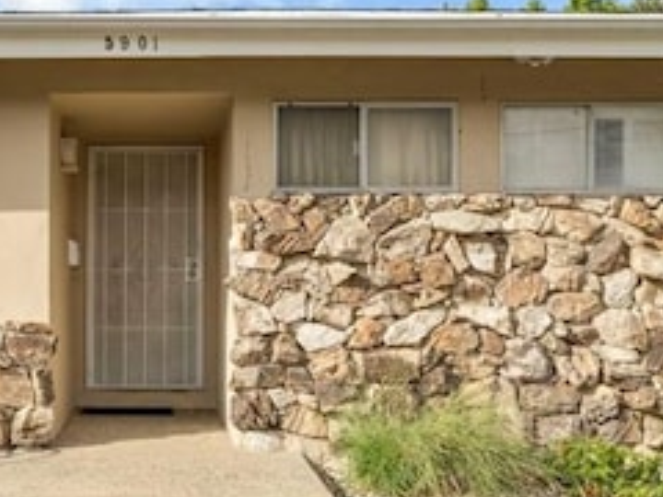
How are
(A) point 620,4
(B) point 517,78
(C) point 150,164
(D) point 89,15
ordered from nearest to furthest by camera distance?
(D) point 89,15 < (B) point 517,78 < (C) point 150,164 < (A) point 620,4

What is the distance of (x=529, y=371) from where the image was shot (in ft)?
21.4

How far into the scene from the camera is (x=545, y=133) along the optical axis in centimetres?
695

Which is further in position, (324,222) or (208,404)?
(208,404)

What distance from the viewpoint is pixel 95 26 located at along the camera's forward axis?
18.7 feet

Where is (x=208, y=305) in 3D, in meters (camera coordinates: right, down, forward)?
(-1.15, 0.52, 8.10)

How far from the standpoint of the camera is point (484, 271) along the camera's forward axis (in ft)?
21.5

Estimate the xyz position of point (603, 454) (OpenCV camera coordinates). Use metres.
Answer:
(1.69, 1.34, 6.11)

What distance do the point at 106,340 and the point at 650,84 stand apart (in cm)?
484

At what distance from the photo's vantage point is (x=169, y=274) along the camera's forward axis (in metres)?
8.14

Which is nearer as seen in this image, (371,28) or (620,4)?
(371,28)

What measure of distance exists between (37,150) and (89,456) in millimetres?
2229

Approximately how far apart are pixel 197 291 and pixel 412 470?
3323 millimetres

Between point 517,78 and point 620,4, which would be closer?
point 517,78

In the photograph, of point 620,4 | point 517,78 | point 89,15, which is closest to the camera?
point 89,15

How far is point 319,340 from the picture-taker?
20.6ft

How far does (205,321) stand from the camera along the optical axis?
8117mm

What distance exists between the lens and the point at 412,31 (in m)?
6.15

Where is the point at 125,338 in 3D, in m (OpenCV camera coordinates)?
(-1.92, 0.83, 8.02)

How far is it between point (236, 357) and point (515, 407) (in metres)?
1.96

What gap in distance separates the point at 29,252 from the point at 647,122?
15.0 feet

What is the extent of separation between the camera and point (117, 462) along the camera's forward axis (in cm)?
566

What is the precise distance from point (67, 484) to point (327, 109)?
129 inches
